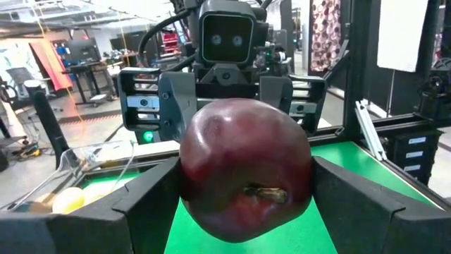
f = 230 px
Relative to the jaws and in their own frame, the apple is 0.3 cm to the left, 1.7 cm up and 2.0 cm back.
